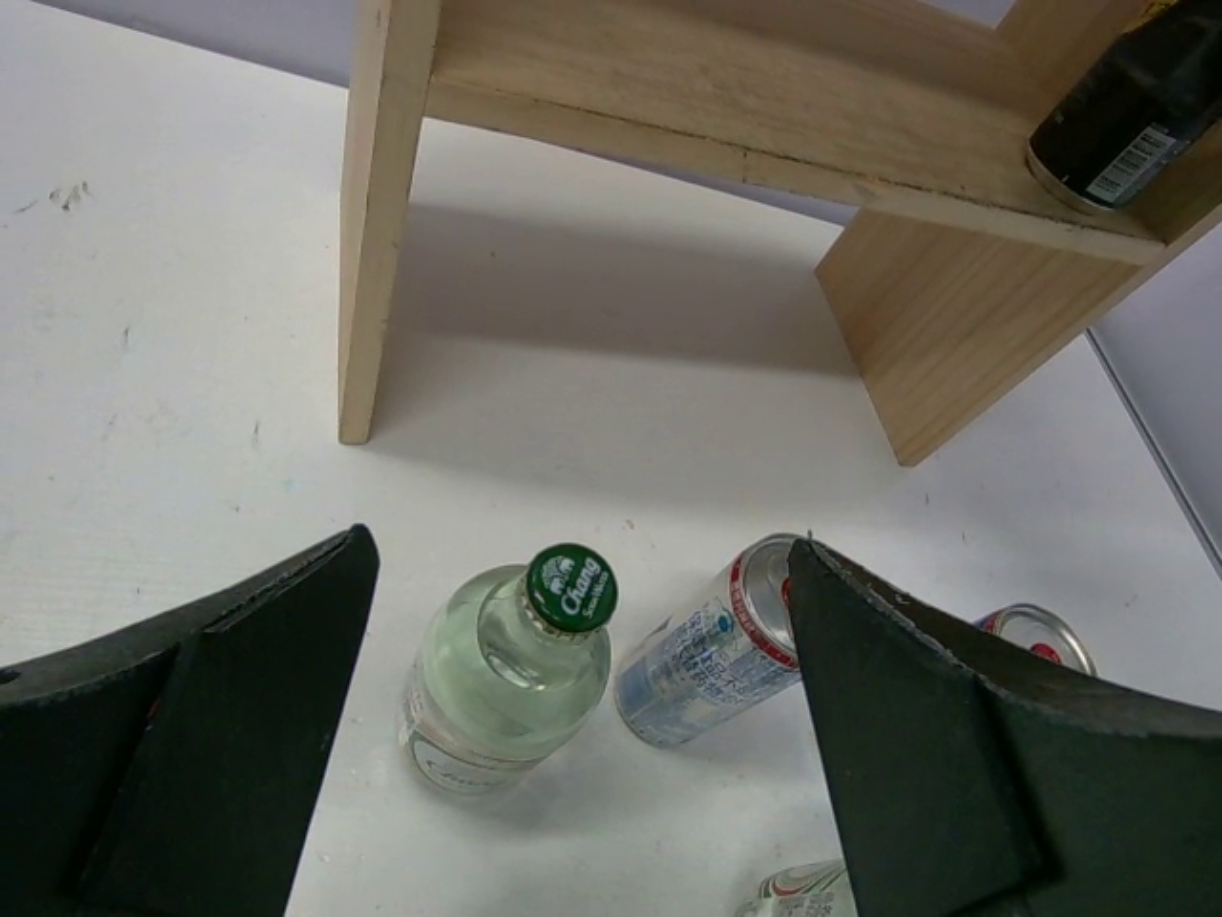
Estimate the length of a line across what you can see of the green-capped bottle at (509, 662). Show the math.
True span ≈ 6.3 cm
Endpoints: (460, 588), (564, 743)
Apparent span = √((564 − 460)² + (743 − 588)²) = 187 px
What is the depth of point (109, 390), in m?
0.365
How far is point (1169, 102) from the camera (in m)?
0.313
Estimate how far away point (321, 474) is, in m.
0.380
